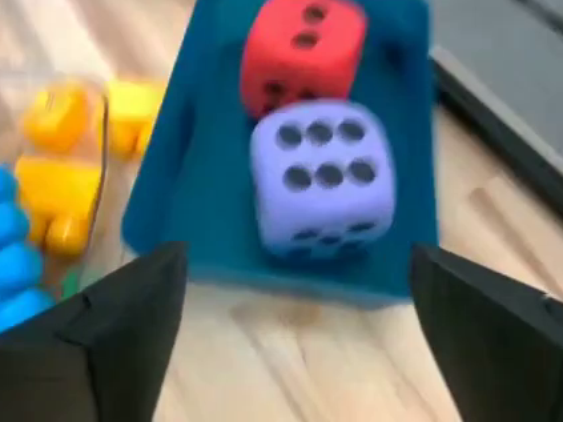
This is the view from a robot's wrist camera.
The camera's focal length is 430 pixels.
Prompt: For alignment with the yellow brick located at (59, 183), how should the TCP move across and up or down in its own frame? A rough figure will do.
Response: 151mm left; 49mm down

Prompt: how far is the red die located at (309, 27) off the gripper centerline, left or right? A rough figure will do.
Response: 25mm right

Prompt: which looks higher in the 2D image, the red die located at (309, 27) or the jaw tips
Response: the red die located at (309, 27)

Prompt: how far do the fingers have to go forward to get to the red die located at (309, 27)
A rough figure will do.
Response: 232mm

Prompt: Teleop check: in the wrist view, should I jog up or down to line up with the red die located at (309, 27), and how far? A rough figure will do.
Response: 54mm up

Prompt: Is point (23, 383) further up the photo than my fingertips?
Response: no

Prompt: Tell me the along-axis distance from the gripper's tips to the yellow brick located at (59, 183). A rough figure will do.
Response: 188mm

